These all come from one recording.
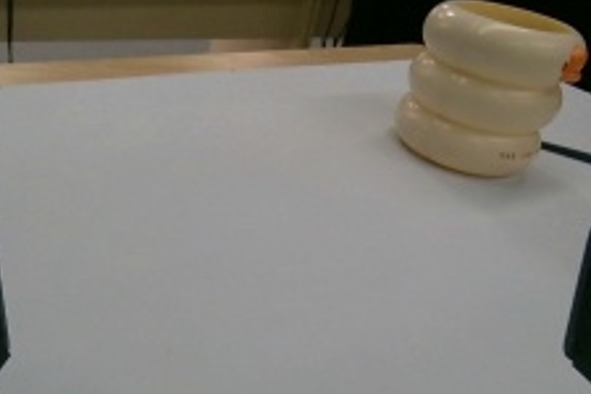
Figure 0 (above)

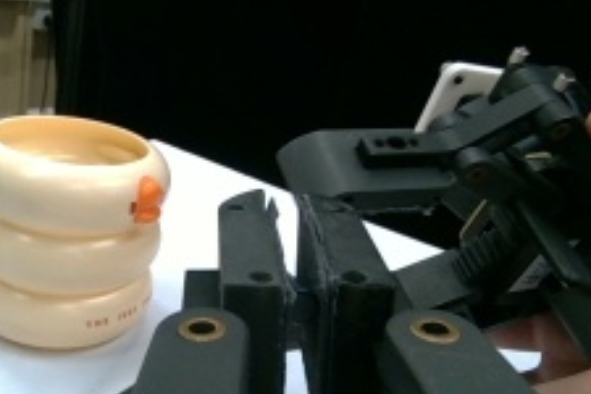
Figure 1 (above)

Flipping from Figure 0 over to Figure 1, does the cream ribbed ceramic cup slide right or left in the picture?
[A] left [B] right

[A]

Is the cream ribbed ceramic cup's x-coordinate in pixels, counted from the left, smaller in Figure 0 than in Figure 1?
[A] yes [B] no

[B]

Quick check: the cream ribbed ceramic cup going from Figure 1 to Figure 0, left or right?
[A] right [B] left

[A]

